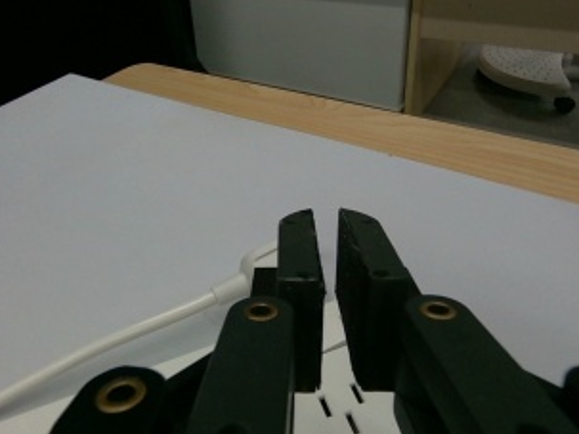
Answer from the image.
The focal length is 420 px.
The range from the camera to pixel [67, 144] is 367 millimeters.
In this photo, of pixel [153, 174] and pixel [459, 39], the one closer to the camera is pixel [153, 174].
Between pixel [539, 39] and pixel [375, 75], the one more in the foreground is pixel [539, 39].
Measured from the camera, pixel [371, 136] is 365 millimeters away.
